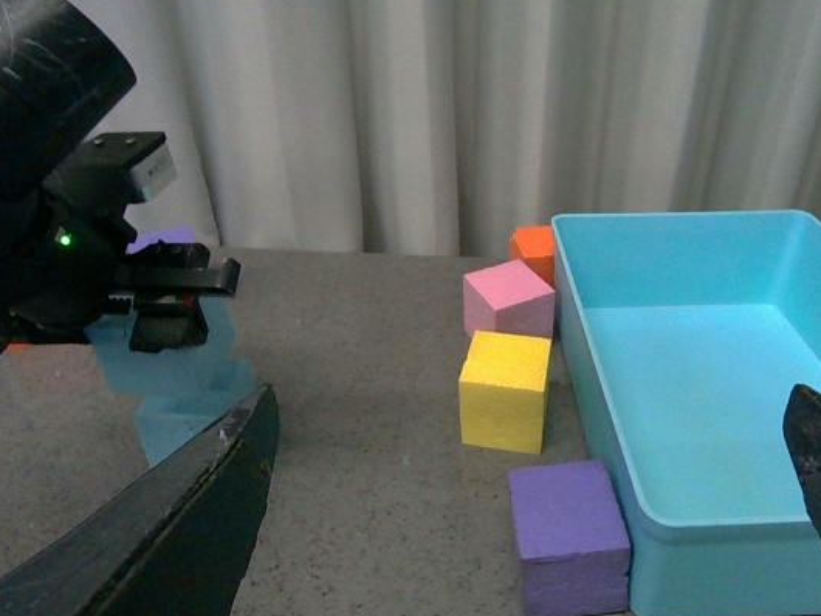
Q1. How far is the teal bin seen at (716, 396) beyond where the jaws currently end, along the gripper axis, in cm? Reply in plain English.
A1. In the pointing direction, the distance still to close between the jaws and the teal bin seen at (716, 396) is 29.7 centimetres.

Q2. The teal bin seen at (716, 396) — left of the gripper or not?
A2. Nope

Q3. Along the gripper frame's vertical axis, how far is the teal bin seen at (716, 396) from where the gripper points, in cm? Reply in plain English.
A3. The up/down move of the end effector in its own frame that lines it up with the teal bin seen at (716, 396) is 26.9 centimetres down.

